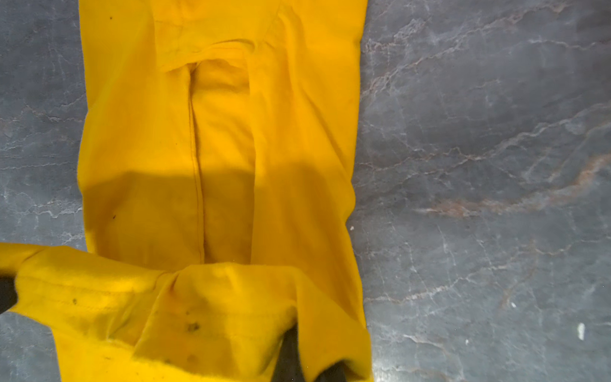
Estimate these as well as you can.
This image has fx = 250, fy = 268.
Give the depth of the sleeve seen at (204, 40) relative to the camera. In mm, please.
187 mm.

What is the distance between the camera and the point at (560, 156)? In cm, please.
15.2 cm.

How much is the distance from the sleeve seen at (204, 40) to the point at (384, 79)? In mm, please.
134 mm.

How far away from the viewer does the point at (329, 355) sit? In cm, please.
7.3 cm.

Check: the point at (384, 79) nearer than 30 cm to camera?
Yes.

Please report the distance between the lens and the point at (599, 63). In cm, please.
15.0 cm.

